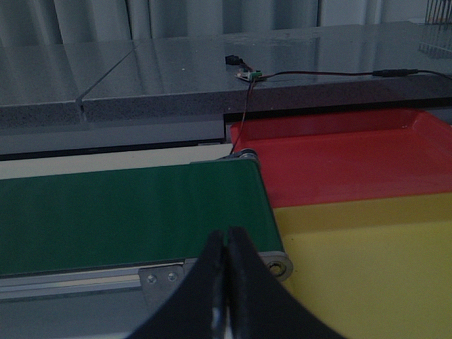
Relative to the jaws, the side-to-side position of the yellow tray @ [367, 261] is 13.4 centimeters to the right.
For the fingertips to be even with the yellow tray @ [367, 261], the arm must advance 18.5 centimeters.
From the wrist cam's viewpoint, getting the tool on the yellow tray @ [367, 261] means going down.
